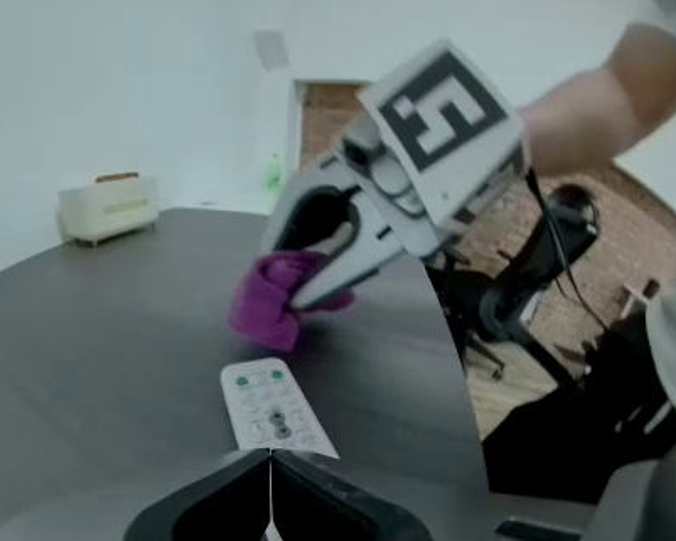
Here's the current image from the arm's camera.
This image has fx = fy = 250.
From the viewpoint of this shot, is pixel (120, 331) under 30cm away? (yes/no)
yes
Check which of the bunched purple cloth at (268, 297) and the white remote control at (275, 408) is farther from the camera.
The bunched purple cloth is further.
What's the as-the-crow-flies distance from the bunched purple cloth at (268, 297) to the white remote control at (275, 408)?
Roughly 7.7cm in a straight line.
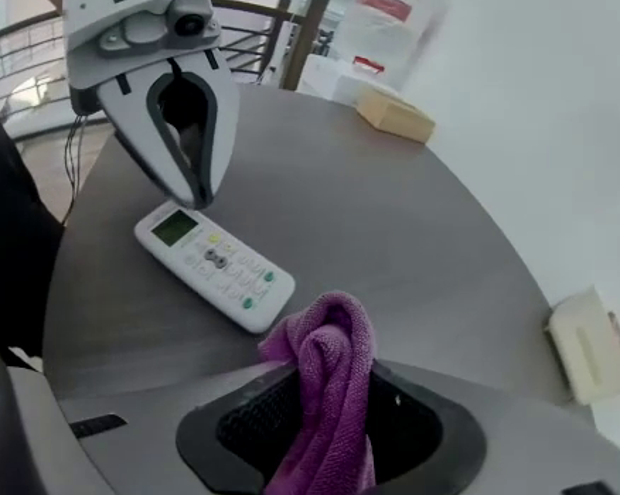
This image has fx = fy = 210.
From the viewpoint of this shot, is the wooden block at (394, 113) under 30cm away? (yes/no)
no
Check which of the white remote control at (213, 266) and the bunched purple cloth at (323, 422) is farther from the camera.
The white remote control is further.
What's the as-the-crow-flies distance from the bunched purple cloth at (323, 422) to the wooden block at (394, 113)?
Roughly 64.6cm in a straight line.
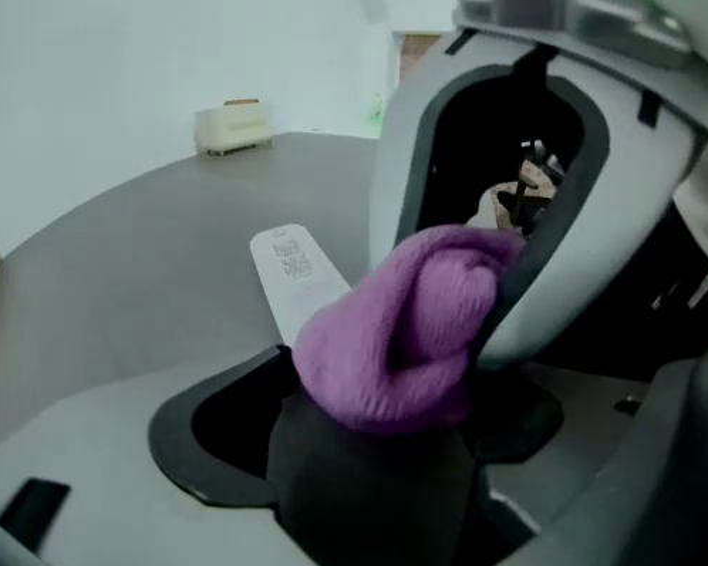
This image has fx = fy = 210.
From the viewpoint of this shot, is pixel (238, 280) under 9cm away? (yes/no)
no
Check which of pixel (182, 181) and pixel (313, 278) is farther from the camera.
Pixel (182, 181) is further.
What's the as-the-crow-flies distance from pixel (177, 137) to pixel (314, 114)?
Roughly 69.1cm in a straight line.
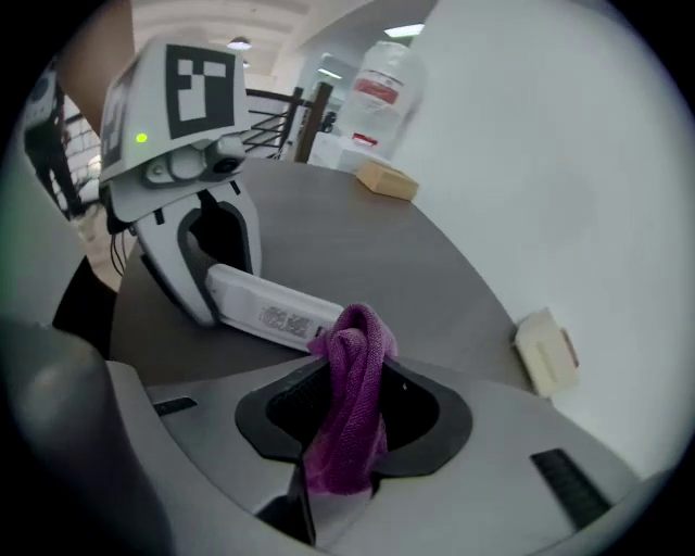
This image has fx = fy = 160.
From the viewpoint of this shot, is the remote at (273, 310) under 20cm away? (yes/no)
yes
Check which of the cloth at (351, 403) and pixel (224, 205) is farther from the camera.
Pixel (224, 205) is further.
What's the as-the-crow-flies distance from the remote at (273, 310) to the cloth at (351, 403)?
Roughly 8.9cm in a straight line.
